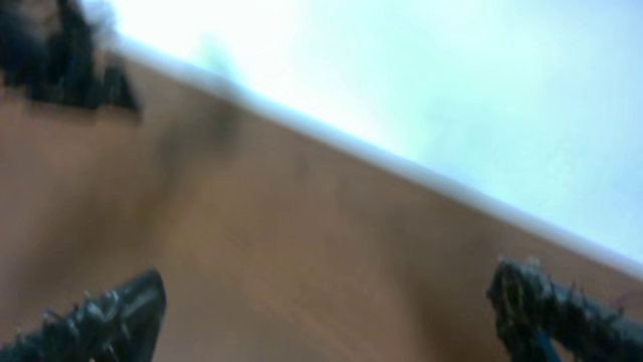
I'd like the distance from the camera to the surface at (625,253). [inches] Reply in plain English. It's 20 inches away.
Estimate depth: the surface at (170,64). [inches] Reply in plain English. About 31 inches from the camera.
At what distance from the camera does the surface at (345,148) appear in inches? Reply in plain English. The depth is 26 inches.
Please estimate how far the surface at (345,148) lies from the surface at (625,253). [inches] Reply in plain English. roughly 19 inches
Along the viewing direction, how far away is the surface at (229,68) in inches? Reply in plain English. Close to 28 inches.
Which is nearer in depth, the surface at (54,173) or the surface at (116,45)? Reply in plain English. The surface at (54,173) is nearer.
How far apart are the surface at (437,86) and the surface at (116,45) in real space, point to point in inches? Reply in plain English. They're about 32 inches apart.
